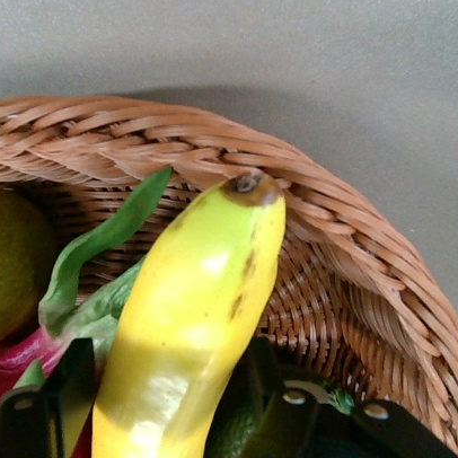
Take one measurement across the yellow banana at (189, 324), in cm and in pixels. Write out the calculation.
Actual size ≈ 3.5 cm
Endpoints: (128, 299), (245, 347)
Size in the image = √((245 − 128)² + (347 − 299)²) = 126 px
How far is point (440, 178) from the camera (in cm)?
18.3
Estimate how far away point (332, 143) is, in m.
0.18
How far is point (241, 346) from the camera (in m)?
0.12
